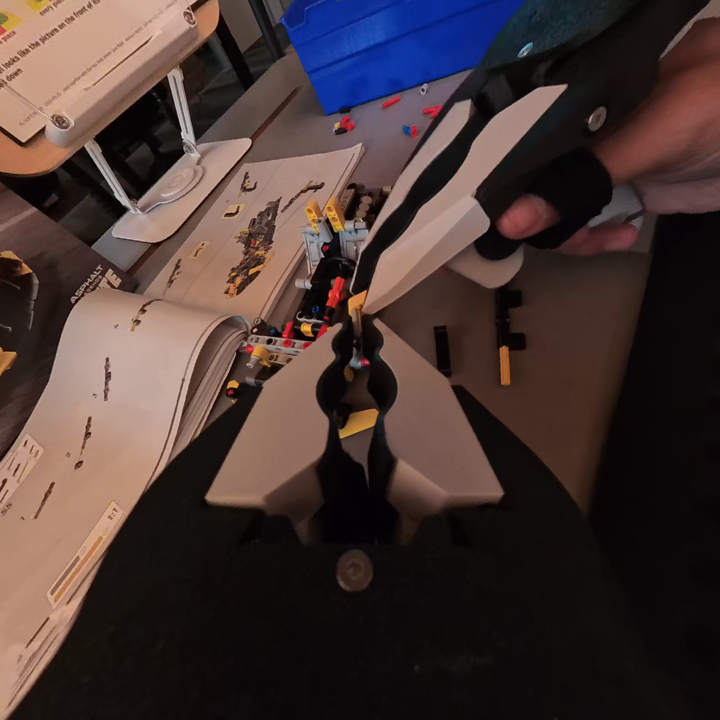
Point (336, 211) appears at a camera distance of 203 mm.
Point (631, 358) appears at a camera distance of 152 mm.
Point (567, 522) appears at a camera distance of 60 mm.
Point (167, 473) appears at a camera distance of 69 mm.
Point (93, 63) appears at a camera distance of 301 mm.
